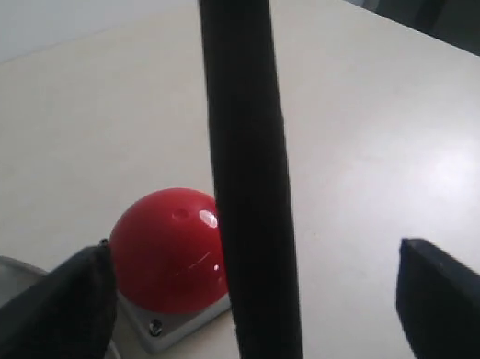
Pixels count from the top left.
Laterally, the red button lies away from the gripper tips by 5 cm to the left.
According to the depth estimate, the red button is 28 cm from the camera.
